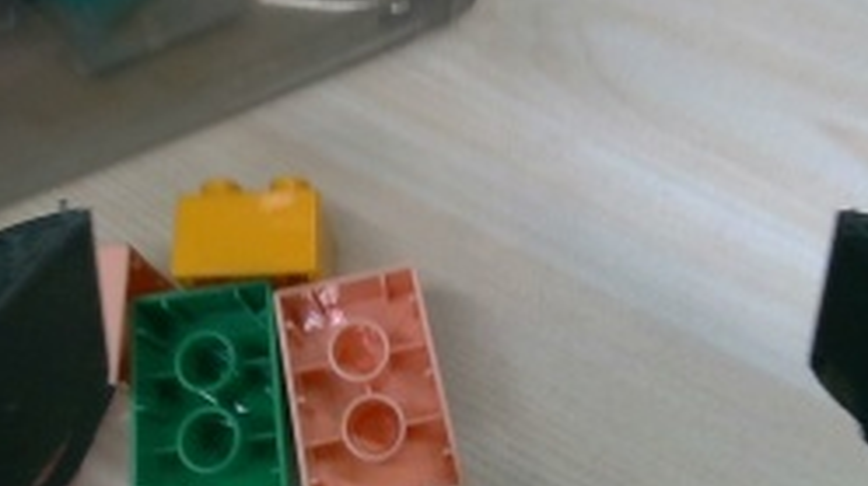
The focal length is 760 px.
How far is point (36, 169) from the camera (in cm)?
19.0
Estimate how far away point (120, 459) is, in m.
0.177
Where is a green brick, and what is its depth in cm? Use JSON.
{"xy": [208, 403], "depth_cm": 16.3}
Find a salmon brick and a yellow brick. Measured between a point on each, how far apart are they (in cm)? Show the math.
Salmon brick: at (365, 393), depth ≈ 16.1 cm
Yellow brick: at (250, 232), depth ≈ 16.4 cm
Gap across the image ≈ 4.2 cm
Depth gap = 16.4 − 16.1 = 0.3 cm
Distance = √(gap across the image² + depth gap²) = √(4.2² + 0.3²) = 4.2 cm
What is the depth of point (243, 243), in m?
0.163
